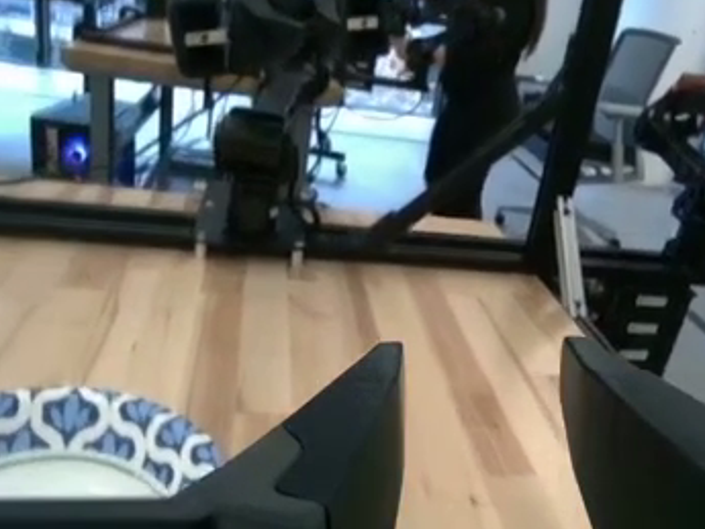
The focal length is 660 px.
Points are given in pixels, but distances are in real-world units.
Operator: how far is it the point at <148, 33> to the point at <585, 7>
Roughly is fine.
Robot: approx. 79 inches
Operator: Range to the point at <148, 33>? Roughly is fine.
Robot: approx. 94 inches
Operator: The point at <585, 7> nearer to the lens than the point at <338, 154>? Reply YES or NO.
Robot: YES
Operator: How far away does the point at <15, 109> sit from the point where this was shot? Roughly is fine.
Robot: approx. 172 inches
